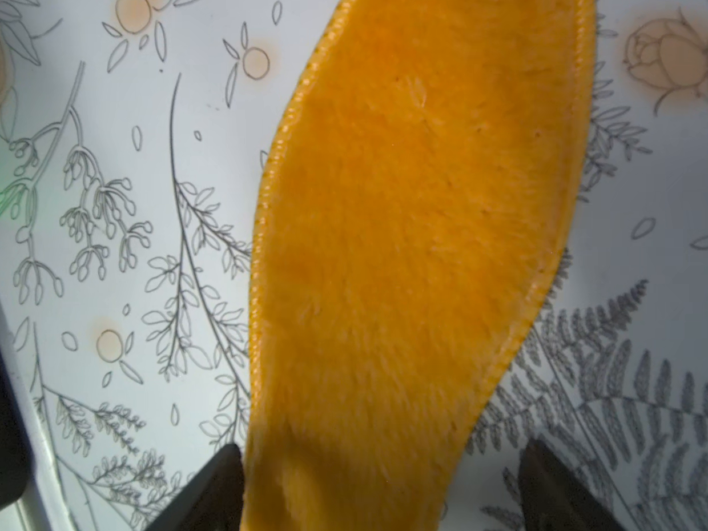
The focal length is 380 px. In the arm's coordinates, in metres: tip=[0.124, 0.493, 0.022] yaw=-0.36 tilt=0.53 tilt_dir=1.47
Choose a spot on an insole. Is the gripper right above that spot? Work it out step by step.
Insole: at (424, 167)
Going straight down, the gripper lands at: (379, 464)
Offset right in the picture: about 0.011 m
Offset up in the picture: about 0.069 m
Picture right, in the arm's axes = (cos(yaw), sin(yaw)) = (cos(-0.36), sin(-0.36)) = (0.936, -0.352)
Picture up, in the arm's axes = (-sin(yaw), cos(yaw)) = (0.352, 0.936)
Move = offset right * picture right + offset up * picture up = 0.011 * (0.936, -0.352) + 0.069 * (0.352, 0.936) = (0.035, 0.061) m
Goal = tip + move = (0.124, 0.493) + (0.035, 0.061) = (0.159, 0.554) m
Distance to move = sqrt(0.035^2 + 0.061^2) = 0.070 m
Lined up (within 0.02 m)? 0.070 >= 0.02, so no
